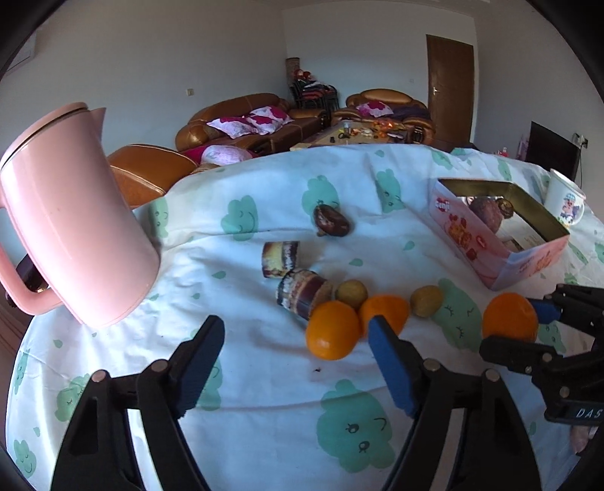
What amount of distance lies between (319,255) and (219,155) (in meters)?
1.146

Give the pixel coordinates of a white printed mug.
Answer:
[565, 201]

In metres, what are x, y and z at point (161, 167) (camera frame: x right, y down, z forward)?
(-0.609, -0.415, 0.868)

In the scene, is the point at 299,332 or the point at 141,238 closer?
the point at 299,332

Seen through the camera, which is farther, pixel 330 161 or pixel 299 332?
pixel 330 161

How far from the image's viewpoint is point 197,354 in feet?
0.258

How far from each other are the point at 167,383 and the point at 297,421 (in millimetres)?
92

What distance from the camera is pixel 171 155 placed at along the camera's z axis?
91.6cm

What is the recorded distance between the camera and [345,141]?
1.588 meters

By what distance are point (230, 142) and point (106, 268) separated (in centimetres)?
199.1

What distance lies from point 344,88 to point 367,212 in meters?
4.365

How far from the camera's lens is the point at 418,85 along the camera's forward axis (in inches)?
108.30

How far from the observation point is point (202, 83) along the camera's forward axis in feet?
6.619

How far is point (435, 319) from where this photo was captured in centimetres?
15.7

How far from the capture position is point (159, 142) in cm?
186.0

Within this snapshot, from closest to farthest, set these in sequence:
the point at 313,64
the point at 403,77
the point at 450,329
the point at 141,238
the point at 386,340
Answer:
the point at 386,340 → the point at 450,329 → the point at 141,238 → the point at 403,77 → the point at 313,64

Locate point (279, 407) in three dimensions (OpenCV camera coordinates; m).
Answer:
(-0.010, 0.095, 0.125)

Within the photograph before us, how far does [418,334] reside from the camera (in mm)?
150
